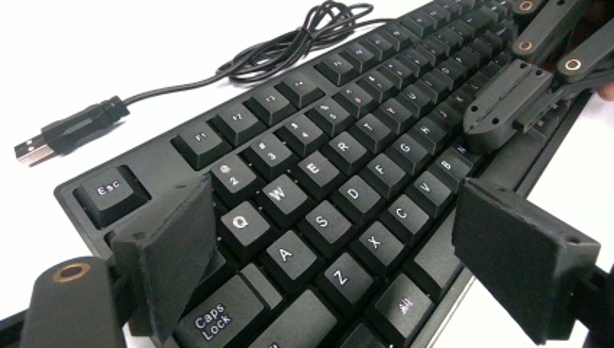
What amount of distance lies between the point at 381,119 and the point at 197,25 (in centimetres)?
14.0

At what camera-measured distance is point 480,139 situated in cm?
14.4

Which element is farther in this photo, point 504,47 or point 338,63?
point 504,47

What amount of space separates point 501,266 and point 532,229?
0.014 meters

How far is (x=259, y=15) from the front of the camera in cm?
22.5

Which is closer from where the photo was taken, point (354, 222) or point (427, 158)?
point (354, 222)

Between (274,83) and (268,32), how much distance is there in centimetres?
7.6

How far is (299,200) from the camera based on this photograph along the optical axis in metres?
0.122

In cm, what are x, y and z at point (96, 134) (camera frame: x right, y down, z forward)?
(-10.0, -1.9, 14.7)

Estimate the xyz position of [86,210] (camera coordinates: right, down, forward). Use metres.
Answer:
(-0.077, 0.013, 0.109)

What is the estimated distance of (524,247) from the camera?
67 mm

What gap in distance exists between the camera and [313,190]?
0.421 ft

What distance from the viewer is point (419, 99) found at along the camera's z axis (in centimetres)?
16.8

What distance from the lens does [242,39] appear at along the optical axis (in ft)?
0.674

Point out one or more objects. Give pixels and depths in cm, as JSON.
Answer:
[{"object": "loose USB plug", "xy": [45, 145], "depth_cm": 13.2}]

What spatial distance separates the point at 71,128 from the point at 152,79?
2.08 inches

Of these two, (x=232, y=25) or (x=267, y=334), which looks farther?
(x=232, y=25)

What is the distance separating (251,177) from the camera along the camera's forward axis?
0.123 m
